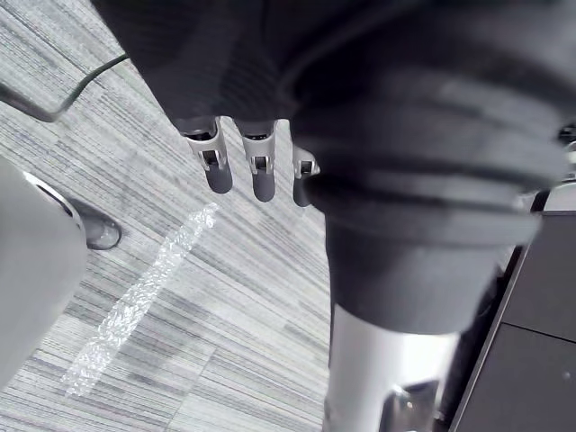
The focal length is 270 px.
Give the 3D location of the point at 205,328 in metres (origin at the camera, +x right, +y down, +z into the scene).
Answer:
(-0.207, 0.237, 0.628)

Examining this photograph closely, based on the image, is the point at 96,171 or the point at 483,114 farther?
the point at 96,171

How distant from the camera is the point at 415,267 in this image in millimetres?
57

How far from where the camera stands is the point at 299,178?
15.7cm

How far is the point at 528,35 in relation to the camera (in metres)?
0.039

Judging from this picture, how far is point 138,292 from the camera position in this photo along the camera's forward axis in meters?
0.558

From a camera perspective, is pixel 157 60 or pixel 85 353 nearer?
pixel 157 60

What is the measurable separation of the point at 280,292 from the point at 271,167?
59.6 cm

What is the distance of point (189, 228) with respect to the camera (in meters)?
0.596

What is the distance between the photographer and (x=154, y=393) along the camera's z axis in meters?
0.583

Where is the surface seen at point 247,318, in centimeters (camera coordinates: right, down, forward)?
(-11.8, 23.1, 67.7)

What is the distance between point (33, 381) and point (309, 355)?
0.598 meters

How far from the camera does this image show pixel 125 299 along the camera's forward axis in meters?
0.548

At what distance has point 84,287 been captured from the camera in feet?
1.686

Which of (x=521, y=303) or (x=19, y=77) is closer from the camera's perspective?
(x=19, y=77)

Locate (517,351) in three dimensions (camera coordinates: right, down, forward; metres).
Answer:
(0.593, 0.335, 0.722)

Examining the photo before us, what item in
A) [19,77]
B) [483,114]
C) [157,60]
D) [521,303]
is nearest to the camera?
[483,114]

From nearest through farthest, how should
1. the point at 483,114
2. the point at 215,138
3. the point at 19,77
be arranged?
the point at 483,114
the point at 215,138
the point at 19,77

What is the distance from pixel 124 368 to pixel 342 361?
0.653m

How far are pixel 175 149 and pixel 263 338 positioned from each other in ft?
1.637

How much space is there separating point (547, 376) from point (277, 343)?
67.1cm

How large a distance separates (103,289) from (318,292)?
0.510 m

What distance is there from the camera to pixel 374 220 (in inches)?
2.25
